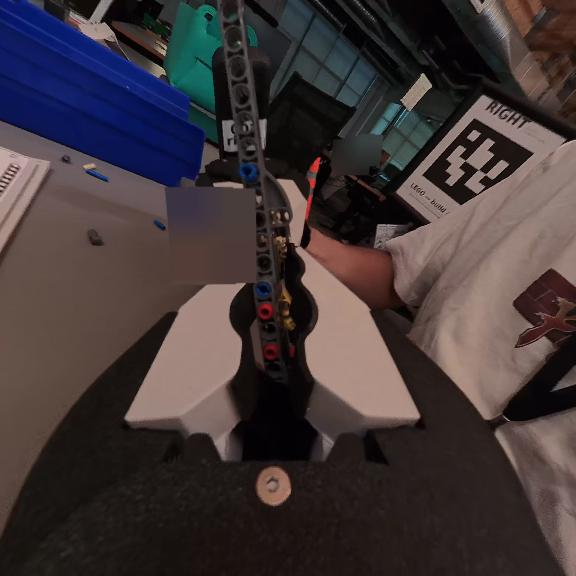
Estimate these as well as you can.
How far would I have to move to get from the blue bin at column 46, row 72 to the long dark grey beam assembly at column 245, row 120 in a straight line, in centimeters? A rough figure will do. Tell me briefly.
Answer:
Best guess: 37 centimeters.
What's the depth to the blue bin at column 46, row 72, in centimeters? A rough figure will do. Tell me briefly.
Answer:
It's 30 centimeters away.
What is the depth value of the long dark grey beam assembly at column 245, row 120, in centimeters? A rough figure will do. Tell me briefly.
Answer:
Roughly 10 centimeters.
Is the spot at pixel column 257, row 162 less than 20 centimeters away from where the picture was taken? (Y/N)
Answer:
Y
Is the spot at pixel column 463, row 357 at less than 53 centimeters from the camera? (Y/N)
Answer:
Y
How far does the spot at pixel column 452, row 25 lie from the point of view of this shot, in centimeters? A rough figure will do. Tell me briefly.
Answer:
I'd say 417 centimeters.
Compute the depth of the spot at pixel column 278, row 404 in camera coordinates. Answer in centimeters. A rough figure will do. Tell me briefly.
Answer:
That's 13 centimeters.
